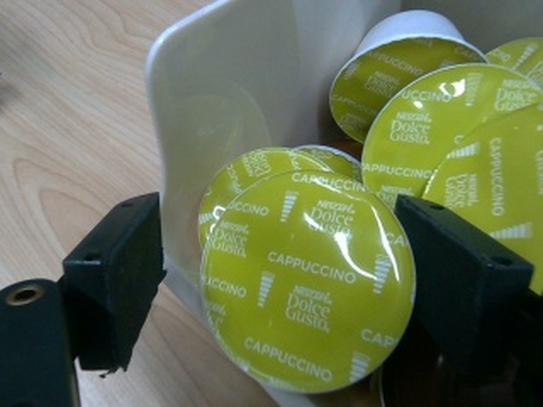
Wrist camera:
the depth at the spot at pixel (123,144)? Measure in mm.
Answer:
203 millimetres, roughly.
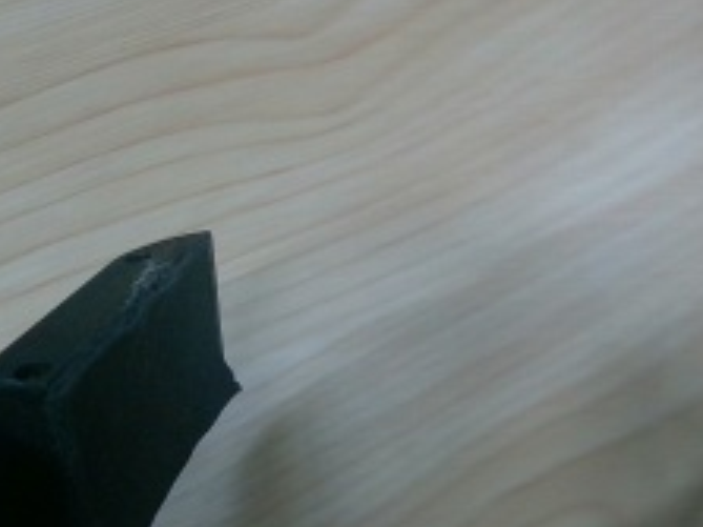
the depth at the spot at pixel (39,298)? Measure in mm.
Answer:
131 millimetres, roughly.
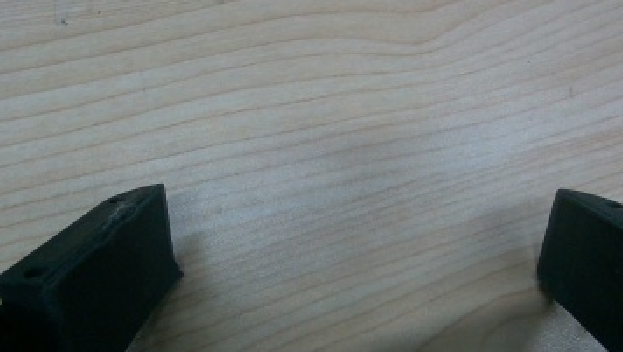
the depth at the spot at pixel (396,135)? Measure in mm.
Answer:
113 millimetres, roughly.
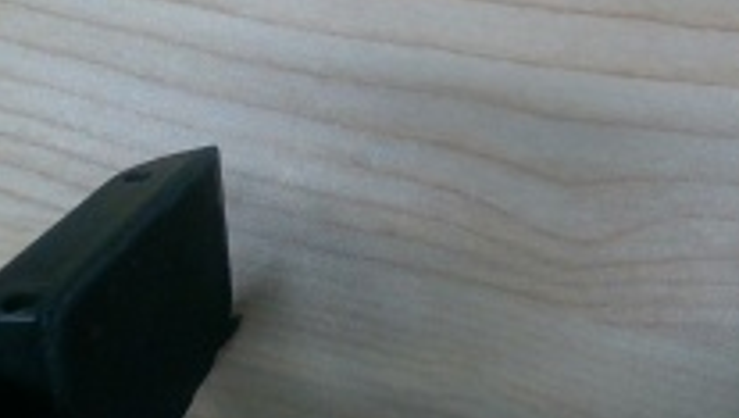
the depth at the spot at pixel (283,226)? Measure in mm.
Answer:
110 millimetres, roughly.
